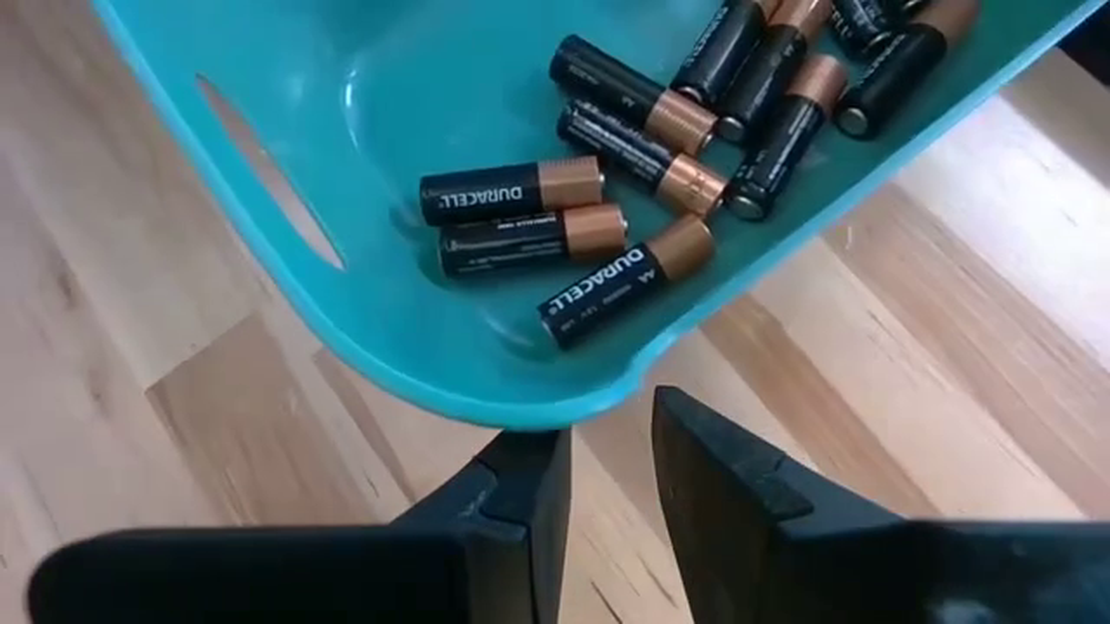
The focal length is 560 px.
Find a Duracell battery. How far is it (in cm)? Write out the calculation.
Position in the image: (592, 75)
Opposite edges: (556, 55), (708, 141)
Size in pixels = √((708 - 556)² + (141 - 55)²) = 175 px
Actual size ≈ 4.8 cm
Depth = focal length × actual size / size in pixels = 560 × 4.8 / 175 = 15.4 cm
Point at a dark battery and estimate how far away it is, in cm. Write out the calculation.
Position in the image: (665, 259)
Opposite edges: (546, 330), (708, 232)
Size in pixels = √((708 - 546)² + (330 - 232)²) = 189 px
Actual size ≈ 4.9 cm
Depth = focal length × actual size / size in pixels = 560 × 4.9 / 189 = 14.5 cm
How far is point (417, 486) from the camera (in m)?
0.15
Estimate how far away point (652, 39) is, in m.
0.17
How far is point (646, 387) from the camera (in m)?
0.15
